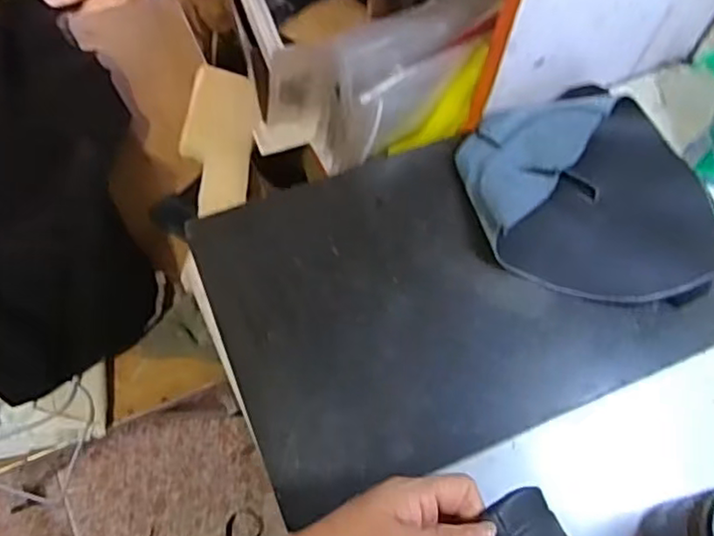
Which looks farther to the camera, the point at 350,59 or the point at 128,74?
the point at 128,74

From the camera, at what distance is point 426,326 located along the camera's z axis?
1.647 ft

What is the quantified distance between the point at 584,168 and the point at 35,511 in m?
1.108

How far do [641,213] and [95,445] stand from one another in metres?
1.055

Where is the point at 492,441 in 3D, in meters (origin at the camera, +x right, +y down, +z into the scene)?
(0.096, 0.123, 0.463)

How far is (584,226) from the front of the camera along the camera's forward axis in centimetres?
53.5

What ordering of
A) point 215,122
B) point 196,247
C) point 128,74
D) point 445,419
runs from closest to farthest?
point 445,419 < point 196,247 < point 215,122 < point 128,74

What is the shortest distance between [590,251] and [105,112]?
62.6 cm

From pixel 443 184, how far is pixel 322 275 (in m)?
0.135

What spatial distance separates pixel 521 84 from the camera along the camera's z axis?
0.559 metres

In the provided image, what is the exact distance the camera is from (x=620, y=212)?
536 millimetres

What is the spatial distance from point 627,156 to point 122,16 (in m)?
0.792

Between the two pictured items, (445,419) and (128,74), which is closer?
(445,419)

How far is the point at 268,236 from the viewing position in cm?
52.5

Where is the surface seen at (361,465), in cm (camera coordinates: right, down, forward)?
(0.3, 13.9, 45.6)

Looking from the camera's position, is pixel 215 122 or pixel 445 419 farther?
pixel 215 122

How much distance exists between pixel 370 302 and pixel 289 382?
87 mm

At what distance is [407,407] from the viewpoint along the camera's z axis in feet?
1.563

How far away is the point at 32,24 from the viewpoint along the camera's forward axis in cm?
94.7

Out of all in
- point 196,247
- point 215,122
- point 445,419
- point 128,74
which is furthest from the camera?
point 128,74

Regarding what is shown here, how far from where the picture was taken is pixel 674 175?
0.556m

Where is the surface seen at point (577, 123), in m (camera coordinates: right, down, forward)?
(0.178, -0.116, 0.534)

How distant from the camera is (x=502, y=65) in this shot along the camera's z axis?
526 mm
